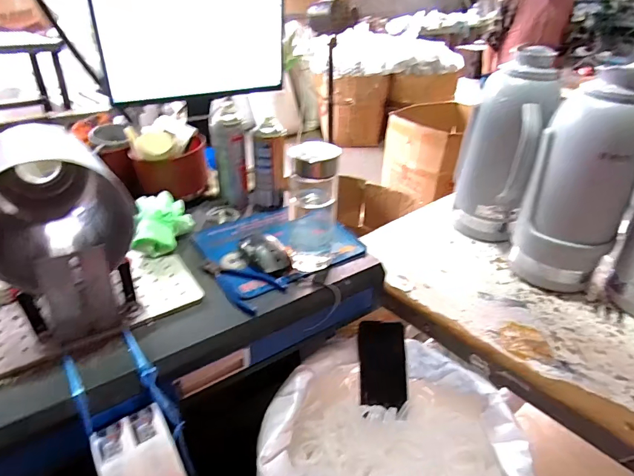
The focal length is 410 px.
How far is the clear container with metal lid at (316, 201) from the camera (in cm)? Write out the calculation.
Opposite edges: (314, 140), (314, 271)
Physical span across the line of sight ≈ 20.5 cm
Apparent span = 271 - 140 = 131 px
Distance from the camera = focal length × physical span / apparent span = 410 × 20.5 / 131 = 64.2 cm
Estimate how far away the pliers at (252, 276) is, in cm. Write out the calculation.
Opposite edges: (202, 268), (286, 287)
Physical span across the line of sight ≈ 13.9 cm
Apparent span = √((286 - 202)² + (287 - 268)²) = 86 px
Distance from the camera = focal length × physical span / apparent span = 410 × 13.9 / 86 = 66.3 cm
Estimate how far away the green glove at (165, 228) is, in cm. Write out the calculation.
Opposite edges: (163, 191), (163, 255)
Physical span across the line of sight ≈ 11.4 cm
Apparent span = 255 - 191 = 64 px
Distance from the camera = focal length × physical span / apparent span = 410 × 11.4 / 64 = 73.0 cm
